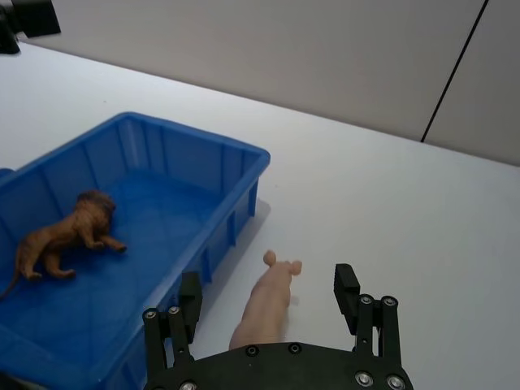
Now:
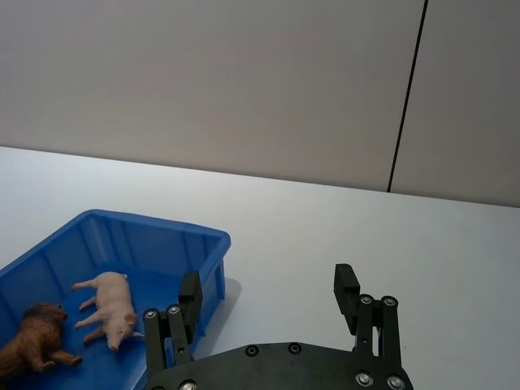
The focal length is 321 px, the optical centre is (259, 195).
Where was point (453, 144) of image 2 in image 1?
[505, 99]
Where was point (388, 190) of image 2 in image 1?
[423, 140]
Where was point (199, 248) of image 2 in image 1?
[236, 164]
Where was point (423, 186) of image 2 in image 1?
[460, 141]
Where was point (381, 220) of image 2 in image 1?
[412, 168]
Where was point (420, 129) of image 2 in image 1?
[473, 78]
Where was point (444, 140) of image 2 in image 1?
[495, 94]
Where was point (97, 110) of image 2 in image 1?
[129, 14]
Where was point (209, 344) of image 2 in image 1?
[236, 255]
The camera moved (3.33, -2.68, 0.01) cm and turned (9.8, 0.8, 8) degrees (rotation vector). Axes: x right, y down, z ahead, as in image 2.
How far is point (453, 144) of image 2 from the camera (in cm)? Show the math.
Match in image 1: (505, 99)
Lens distortion: small
Corrected for the turn = (505, 99) rotated by (-9.8, -0.8, -8) degrees = (476, 126)
Shift in x = 476 - 453 = 23 px
Pixels from centre = 476 - 259 = 217 px
Depth = (focal length * move right - pixels from centre * move ahead) / shift = (321 * 3.33 - 217 * 0.01) / 23 = (1068.93 - 2.17) / 23 = 1066.76 / 23 = 46.4 cm
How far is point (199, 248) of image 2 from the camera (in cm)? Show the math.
Match in image 1: (236, 164)
Lens distortion: small
Corrected for the turn = (236, 164) rotated by (-9.8, -0.8, -8) degrees = (231, 223)
Shift in x = 231 - 199 = 32 px
Pixels from centre = 231 - 259 = -28 px
Depth = (focal length * move right - pixels from centre * move ahead) / shift = (321 * 3.33 - (-28) * 0.01) / 32 = (1068.93 - (-0.28)) / 32 = 1069.21 / 32 = 33.4 cm
